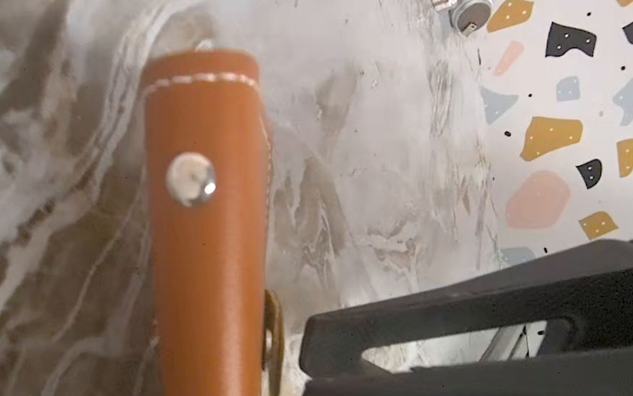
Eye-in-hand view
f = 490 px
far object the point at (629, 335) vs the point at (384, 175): the point at (384, 175)
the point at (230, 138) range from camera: 6.9 cm
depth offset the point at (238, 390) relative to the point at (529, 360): -2.9 cm
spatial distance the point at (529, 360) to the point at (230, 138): 6.9 cm
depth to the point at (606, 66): 56.3 cm
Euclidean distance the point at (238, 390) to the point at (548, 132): 57.6 cm
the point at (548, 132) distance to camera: 58.5 cm
